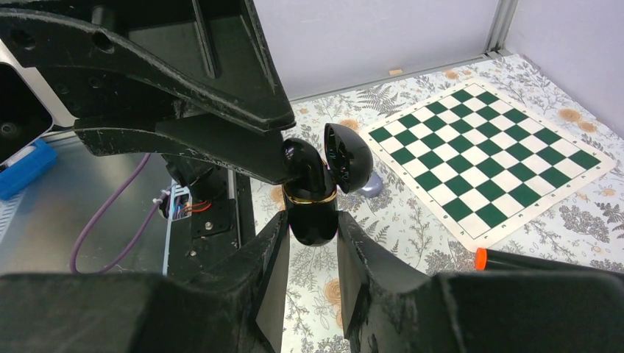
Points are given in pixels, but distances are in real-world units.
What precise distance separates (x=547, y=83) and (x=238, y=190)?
72.1 centimetres

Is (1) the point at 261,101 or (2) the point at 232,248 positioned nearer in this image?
(1) the point at 261,101

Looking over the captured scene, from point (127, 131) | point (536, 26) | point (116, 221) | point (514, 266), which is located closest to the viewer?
point (127, 131)

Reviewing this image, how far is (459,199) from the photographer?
1.805 ft

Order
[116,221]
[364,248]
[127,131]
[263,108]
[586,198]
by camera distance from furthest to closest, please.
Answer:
[116,221] > [586,198] > [127,131] > [263,108] > [364,248]

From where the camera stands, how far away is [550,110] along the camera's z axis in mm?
656

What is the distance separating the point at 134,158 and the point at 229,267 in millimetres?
752

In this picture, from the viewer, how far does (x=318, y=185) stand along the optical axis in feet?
0.434

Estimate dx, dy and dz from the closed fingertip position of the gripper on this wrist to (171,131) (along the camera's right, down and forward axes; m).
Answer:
(-0.069, -0.042, 0.005)

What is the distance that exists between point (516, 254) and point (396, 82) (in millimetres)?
474

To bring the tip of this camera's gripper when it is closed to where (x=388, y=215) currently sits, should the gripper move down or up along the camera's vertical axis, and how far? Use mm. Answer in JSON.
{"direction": "down", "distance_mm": 43}

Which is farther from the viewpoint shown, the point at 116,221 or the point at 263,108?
the point at 116,221

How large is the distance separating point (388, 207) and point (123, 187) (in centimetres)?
50.4

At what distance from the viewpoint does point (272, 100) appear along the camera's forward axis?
120mm

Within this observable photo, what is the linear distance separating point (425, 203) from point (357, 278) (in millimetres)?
510

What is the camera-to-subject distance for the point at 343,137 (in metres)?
0.133

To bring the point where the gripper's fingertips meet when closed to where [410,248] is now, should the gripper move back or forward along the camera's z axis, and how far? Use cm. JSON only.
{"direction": "forward", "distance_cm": 35.8}

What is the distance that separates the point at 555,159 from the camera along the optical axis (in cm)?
57.7

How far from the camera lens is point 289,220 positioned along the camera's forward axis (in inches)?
5.34

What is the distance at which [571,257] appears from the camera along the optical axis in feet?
1.530

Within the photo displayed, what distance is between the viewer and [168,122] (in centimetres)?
15.8

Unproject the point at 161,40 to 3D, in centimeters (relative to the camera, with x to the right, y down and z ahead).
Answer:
(-6.7, -6.1, 13.7)

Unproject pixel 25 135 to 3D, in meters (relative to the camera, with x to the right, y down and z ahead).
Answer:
(-0.155, -0.024, 0.169)

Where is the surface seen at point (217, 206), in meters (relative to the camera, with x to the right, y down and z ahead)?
(-0.182, 0.049, 0.593)

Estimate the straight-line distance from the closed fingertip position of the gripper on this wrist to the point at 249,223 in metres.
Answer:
0.448

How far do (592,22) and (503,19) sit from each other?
0.748 ft
